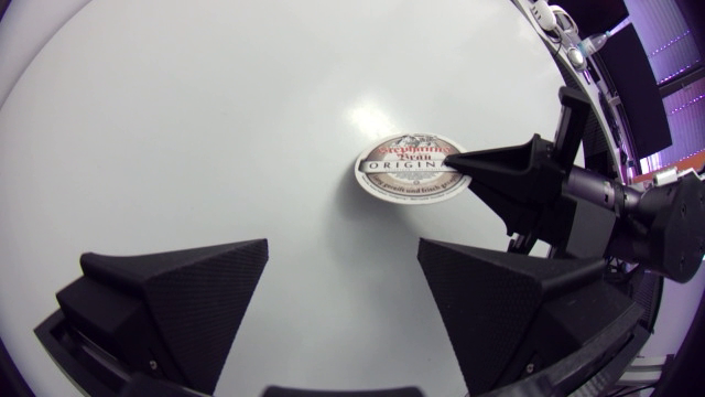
Looking through the camera, the coaster seen at <410, 173> is about 19.3cm away.
Looking through the camera, the bench seen at <221, 110> is about 21.4cm away.
Looking through the camera, the spot at pixel <409, 310> is about 22.3cm away.
Looking through the camera, the spot at pixel <220, 156> is about 20.6cm away.
Looking through the camera, the spot at pixel <258, 245> is about 10.5cm away.
Looking through the camera, the spot at pixel <426, 33> is about 32.2cm away.
The image puts the spot at pixel <326, 33> at a depth of 26.8cm.
The distance from the camera to the spot at pixel <458, 88> is 31.0cm.
